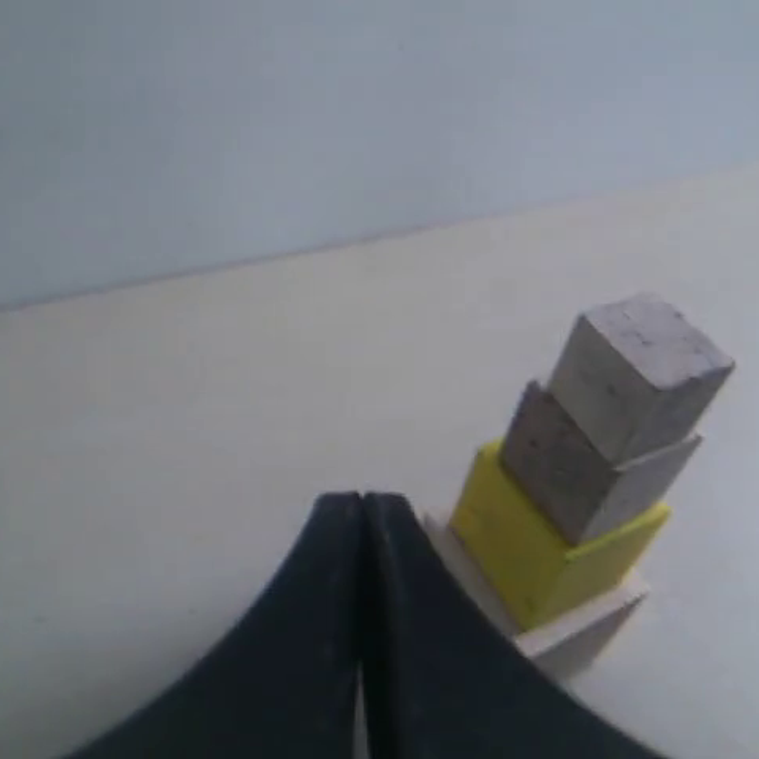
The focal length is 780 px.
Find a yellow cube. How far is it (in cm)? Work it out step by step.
Location: (544, 576)
Edges: (453, 512), (622, 576)
Apparent size = √((622 − 453)² + (576 − 512)²) = 181 px
Physical size ≈ 8.2 cm
Distance from the camera = focal length × physical size ÷ apparent size = 780 × 8.2 ÷ 181 = 35.3 cm
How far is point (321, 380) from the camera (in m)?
0.550
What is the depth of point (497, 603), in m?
0.358
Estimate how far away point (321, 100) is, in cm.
54.2
